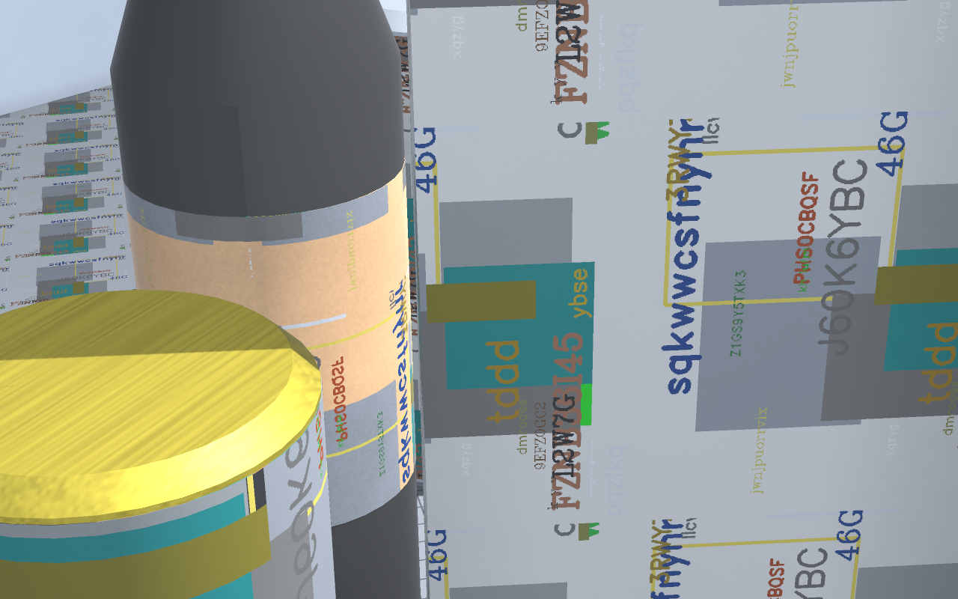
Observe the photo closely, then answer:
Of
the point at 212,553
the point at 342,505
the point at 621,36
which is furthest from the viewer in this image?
the point at 342,505

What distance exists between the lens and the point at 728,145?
0.243 meters

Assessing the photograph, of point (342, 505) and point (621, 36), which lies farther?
point (342, 505)

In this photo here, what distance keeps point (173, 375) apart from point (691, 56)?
93 mm

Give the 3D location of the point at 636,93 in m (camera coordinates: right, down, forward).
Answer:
(0.025, -0.032, 0.238)

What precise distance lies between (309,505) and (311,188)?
3.61 inches

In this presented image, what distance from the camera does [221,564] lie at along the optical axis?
0.214m

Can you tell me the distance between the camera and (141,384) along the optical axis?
22.6cm

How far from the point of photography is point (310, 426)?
0.225 m

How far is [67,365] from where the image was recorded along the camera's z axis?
9.13 inches

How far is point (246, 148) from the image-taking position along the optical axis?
29.6 centimetres

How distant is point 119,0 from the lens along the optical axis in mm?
3397

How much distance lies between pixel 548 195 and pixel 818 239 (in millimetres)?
45

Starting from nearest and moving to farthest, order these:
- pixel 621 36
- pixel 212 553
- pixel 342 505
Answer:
1. pixel 212 553
2. pixel 621 36
3. pixel 342 505

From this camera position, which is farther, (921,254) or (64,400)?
(921,254)

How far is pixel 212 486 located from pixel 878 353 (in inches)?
4.65

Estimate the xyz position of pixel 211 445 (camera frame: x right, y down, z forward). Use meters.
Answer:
(-0.037, 0.020, 0.211)

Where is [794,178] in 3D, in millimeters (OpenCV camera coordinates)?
(51, -19, 246)

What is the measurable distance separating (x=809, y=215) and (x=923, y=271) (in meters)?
0.023

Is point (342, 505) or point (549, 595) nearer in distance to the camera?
point (549, 595)

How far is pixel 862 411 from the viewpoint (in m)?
0.266

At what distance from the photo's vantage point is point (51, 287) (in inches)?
97.70

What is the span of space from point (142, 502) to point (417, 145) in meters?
0.072
